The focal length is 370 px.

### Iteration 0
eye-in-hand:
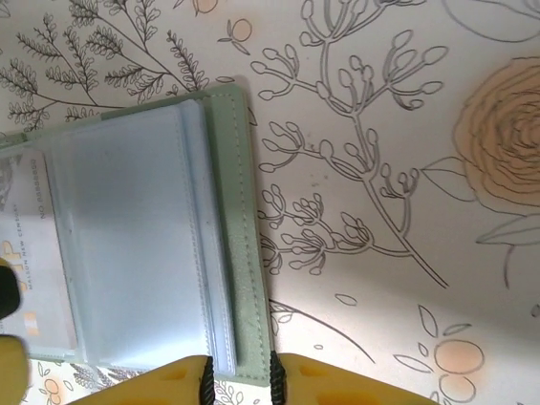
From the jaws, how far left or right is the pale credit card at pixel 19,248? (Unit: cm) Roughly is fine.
Left 10 cm

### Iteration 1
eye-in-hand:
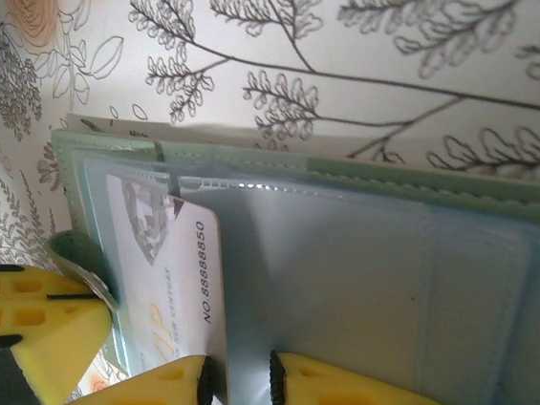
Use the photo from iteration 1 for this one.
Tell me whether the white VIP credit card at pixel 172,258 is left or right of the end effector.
Left
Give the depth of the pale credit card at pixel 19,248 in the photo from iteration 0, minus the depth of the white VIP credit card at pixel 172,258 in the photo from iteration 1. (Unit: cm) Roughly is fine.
7 cm
